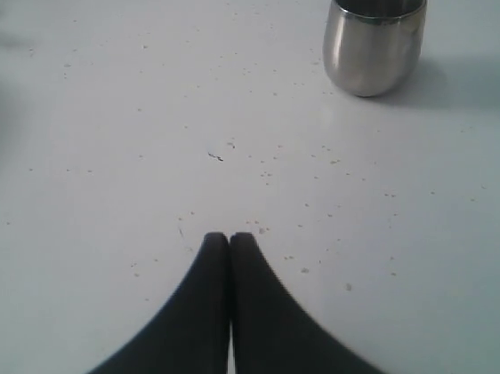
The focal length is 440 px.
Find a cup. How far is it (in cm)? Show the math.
Position in the image: (373, 35)
Opposite edges: (326, 28), (421, 44)
Apparent size = sqrt((421 - 326)**2 + (44 - 28)**2) = 96 px
Actual size ~ 7.0 cm
Depth = focal length * actual size / apparent size = 440 * 7.0 / 96 = 32.1 cm
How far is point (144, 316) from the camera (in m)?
0.241
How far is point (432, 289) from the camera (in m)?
0.240
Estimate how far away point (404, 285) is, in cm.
24.3
